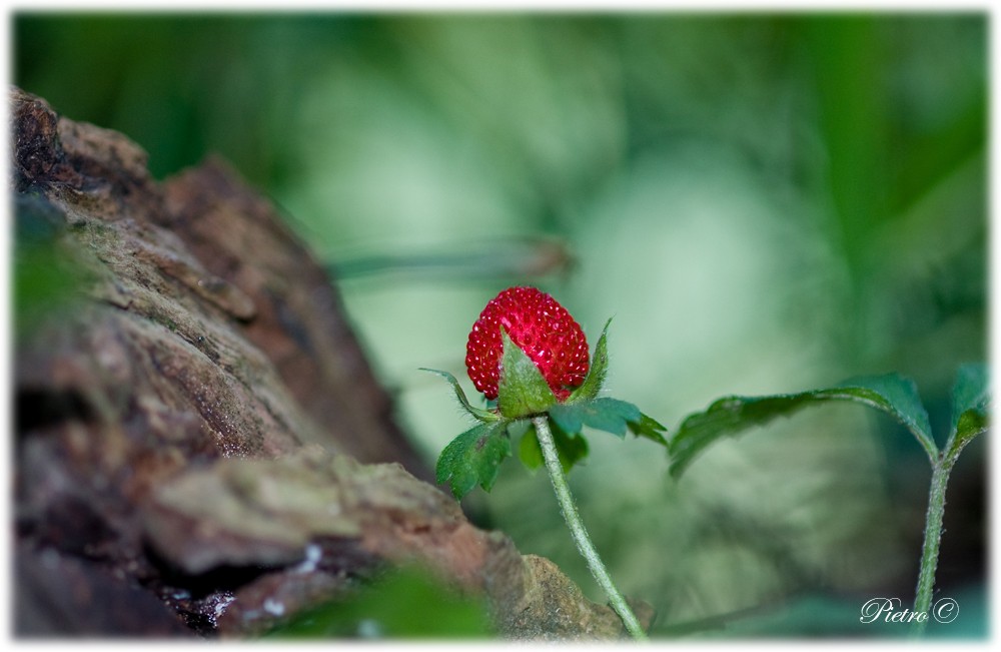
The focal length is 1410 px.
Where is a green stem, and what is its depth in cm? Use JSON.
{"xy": [582, 531], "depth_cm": 12.4}
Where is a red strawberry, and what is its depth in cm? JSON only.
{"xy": [531, 338], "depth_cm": 13.0}
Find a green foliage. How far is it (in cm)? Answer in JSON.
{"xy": [789, 404], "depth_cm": 14.5}
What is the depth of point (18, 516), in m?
0.104
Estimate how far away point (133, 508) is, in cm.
10.7
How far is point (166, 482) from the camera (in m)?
0.107
